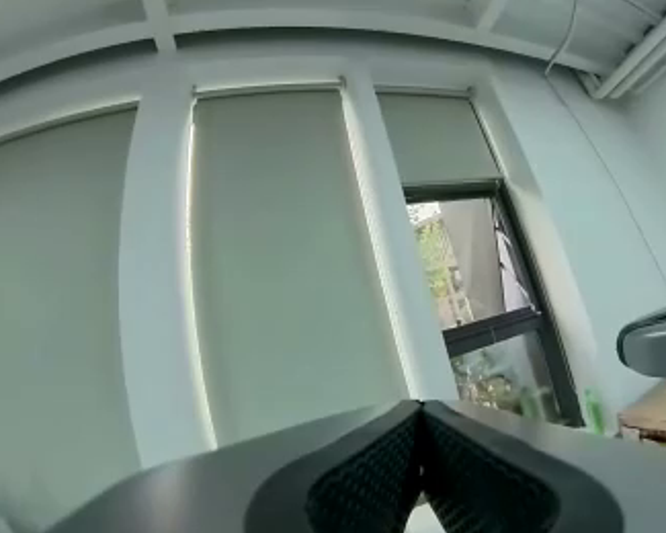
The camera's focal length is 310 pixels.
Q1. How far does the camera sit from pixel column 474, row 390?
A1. 1.327 m

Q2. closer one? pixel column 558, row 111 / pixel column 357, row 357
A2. pixel column 357, row 357

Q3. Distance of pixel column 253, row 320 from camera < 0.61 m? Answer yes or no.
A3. no

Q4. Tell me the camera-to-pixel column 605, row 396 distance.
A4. 0.937 m

